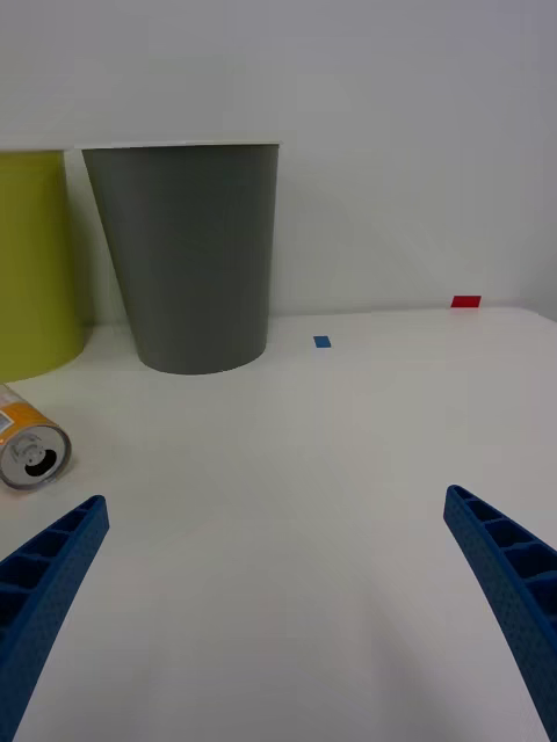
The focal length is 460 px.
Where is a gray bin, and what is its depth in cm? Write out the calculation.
Pixel: (187, 261)
Endpoints: (180, 146), (187, 375)
Span in pixels = √((187 - 180)² + (375 - 146)²) = 229 px
True span ≈ 22.9 cm
Depth = focal length × true span / span in pixels = 460 × 22.9 / 229 = 46.0 cm
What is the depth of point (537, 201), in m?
0.62
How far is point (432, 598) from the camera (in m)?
0.25
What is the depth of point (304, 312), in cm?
67.4
